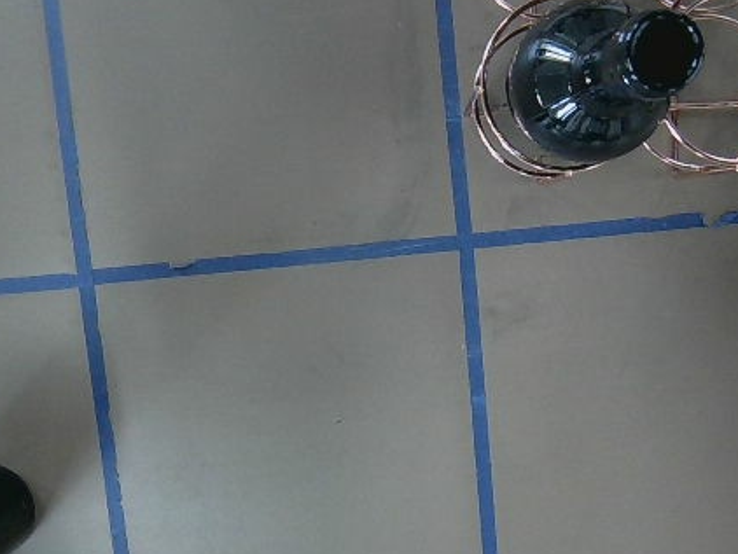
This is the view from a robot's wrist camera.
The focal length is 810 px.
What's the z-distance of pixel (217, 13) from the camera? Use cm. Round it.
approx. 52 cm
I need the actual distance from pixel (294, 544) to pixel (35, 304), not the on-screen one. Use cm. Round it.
approx. 23 cm
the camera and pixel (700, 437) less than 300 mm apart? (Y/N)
N
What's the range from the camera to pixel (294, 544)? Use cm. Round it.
approx. 54 cm
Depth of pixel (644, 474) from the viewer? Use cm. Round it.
approx. 52 cm
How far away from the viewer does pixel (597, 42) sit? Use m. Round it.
approx. 0.31 m
